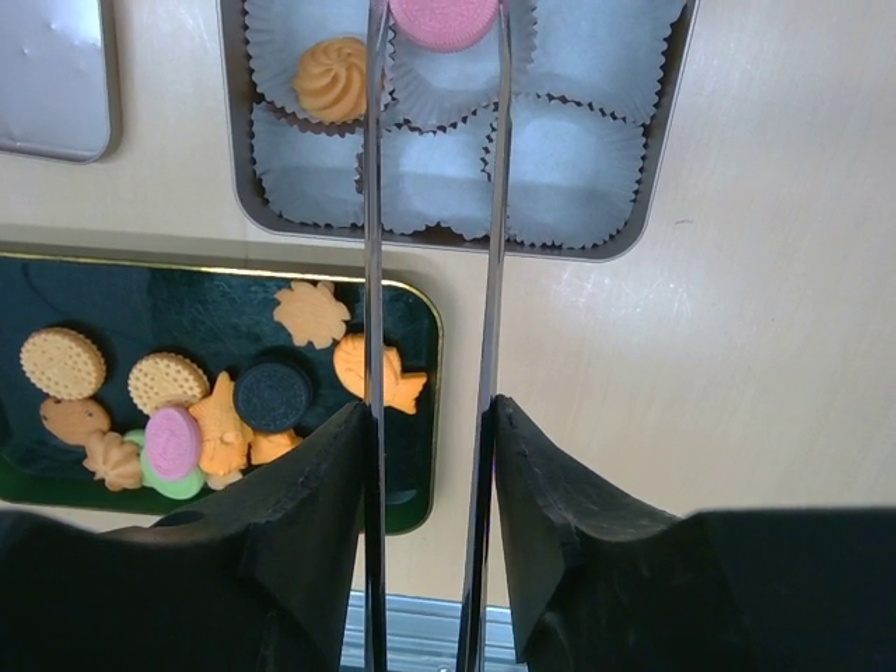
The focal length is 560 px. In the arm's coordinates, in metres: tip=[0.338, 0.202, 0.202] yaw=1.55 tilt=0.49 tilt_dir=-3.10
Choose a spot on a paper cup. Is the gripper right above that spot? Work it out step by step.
Paper cup: pixel (577, 160)
Going straight down, the gripper lands at: (451, 260)
Offset right in the image ≈ 0.060 m
Offset up in the image ≈ 0.055 m
Image right, in the arm's axes = (cos(yaw), sin(yaw)) = (cos(1.55), sin(1.55)) = (0.021, 1.000)
Image up, in the arm's axes = (-sin(yaw), cos(yaw)) = (-1.000, 0.021)
Move = offset right × image right + offset up × image up = 0.060 × (0.021, 1.000) + 0.055 × (-1.000, 0.021) = (-0.054, 0.061) m
Goal = tip + move = (0.338, 0.202) + (-0.054, 0.061) = (0.284, 0.263) m
Distance to move = √((-0.054)² + 0.061²) = 0.081 m
Lined up (within 0.02 m)? 0.081 ≥ 0.02, so no
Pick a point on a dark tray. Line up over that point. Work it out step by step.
Dark tray: pixel (137, 308)
Going straight down, the gripper lands at: (451, 260)
Offset right in the image ≈ -0.186 m
Offset up in the image ≈ -0.028 m
Image right, in the arm's axes = (cos(yaw), sin(yaw)) = (cos(1.55), sin(1.55)) = (0.021, 1.000)
Image up, in the arm's axes = (-sin(yaw), cos(yaw)) = (-1.000, 0.021)
Move = offset right × image right + offset up × image up = -0.186 × (0.021, 1.000) + (-0.028) × (-1.000, 0.021) = (0.024, -0.187) m
Goal = tip + move = (0.338, 0.202) + (0.024, -0.187) = (0.362, 0.015) m
Distance to move = √(0.024² + (-0.187)²) = 0.189 m
Lined up before moving (within 0.02 m)? 0.189 ≥ 0.02, so no
